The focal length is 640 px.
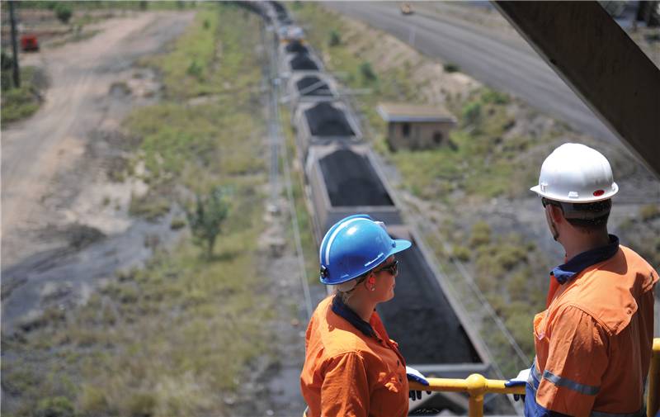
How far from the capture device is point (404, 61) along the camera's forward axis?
42.0 m

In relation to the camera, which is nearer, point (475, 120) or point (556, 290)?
point (556, 290)

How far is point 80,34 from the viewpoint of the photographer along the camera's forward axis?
49.0 metres

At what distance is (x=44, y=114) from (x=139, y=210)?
16612 millimetres

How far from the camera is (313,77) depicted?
90.4ft

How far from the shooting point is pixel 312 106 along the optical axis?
885 inches

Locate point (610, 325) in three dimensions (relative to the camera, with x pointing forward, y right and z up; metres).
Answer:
(2.32, 1.02, -0.43)

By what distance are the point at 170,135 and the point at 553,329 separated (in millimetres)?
30363

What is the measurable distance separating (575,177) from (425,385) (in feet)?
4.35

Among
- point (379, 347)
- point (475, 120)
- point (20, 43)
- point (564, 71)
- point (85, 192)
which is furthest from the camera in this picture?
point (20, 43)

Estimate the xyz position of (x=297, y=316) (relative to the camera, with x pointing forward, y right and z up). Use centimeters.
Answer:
(1422, -73, -241)

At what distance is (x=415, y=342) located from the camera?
9039 millimetres

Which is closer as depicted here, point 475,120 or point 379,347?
point 379,347

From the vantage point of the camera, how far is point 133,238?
65.5 ft

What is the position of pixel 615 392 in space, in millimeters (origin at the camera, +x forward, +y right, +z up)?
(2424, 1088, -700)

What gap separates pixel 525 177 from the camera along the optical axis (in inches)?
880

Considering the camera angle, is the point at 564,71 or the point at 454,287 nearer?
the point at 564,71

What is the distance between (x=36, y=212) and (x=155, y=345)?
37.8 ft

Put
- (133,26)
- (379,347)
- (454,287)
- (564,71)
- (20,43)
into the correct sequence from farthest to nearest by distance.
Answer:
(133,26), (20,43), (454,287), (379,347), (564,71)

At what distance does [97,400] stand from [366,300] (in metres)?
10.2

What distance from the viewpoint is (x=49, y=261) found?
729 inches

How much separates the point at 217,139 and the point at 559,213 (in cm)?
2864

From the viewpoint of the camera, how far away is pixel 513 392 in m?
3.31
